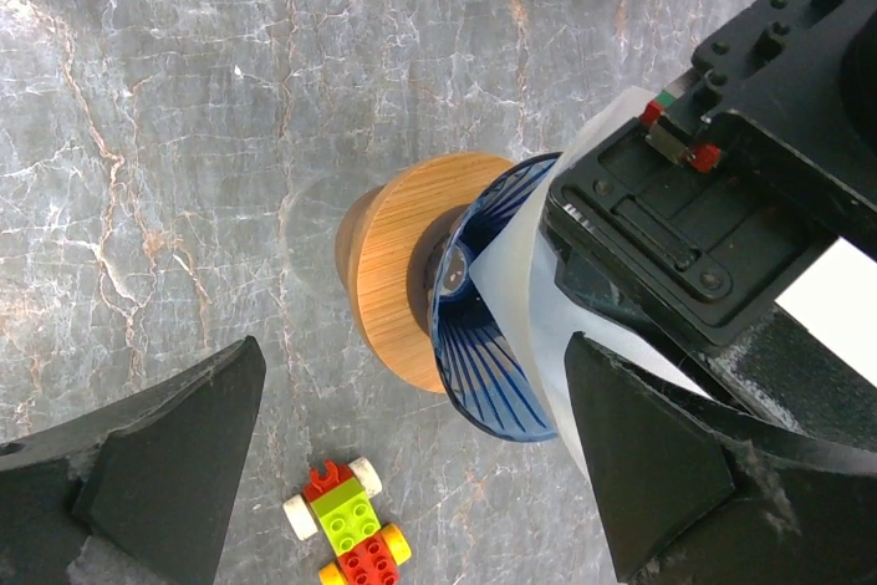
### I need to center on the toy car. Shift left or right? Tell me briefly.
Looks like left.

